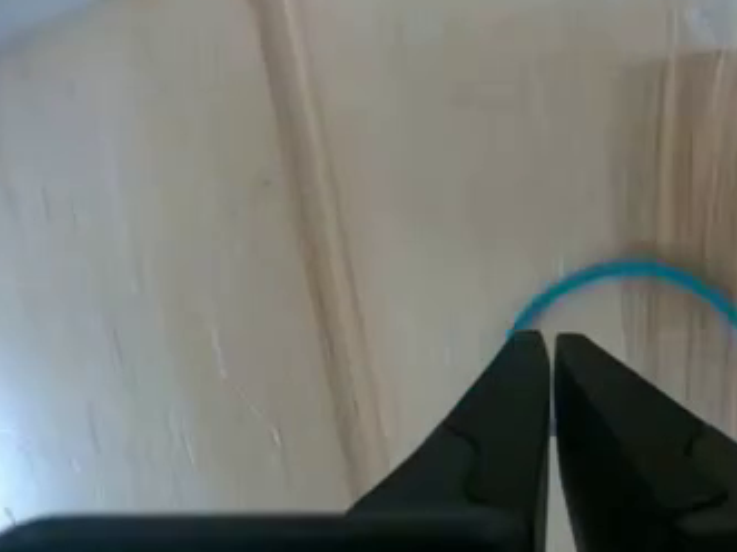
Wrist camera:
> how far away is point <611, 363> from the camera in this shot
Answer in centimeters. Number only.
9.0
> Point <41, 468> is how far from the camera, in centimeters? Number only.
16.7
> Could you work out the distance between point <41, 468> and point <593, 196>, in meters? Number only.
0.129
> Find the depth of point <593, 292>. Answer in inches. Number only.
4.9
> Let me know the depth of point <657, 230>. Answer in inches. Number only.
4.6
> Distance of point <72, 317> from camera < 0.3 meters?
yes
